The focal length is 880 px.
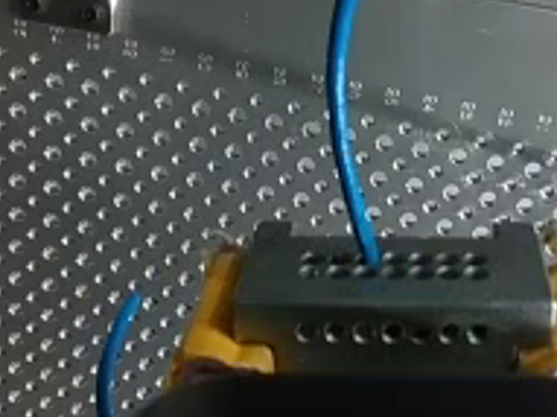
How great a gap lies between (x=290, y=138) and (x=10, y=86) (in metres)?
0.167

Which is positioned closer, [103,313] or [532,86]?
[532,86]

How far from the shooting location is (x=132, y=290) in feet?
1.837

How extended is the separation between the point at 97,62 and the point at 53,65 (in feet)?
0.087

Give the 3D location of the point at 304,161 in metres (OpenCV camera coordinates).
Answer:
(0.015, -0.026, 0.502)

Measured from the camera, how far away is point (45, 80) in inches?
20.77

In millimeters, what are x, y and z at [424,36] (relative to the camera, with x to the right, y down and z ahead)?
(77, -92, 465)

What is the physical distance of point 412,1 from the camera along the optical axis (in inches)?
18.09

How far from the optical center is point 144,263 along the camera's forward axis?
54.6 cm

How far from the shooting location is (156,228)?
1.757 ft

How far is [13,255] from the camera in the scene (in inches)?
22.51

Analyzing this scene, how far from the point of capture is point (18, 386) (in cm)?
60.4

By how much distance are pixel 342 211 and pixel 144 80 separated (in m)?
0.133

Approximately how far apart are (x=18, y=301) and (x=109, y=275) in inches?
2.67

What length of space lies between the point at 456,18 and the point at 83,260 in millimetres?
269

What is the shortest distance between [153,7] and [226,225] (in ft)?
0.420

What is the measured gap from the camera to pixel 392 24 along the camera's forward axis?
466 millimetres

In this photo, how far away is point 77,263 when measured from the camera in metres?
0.559

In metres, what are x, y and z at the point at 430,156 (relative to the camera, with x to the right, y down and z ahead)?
(0.086, -0.030, 0.495)
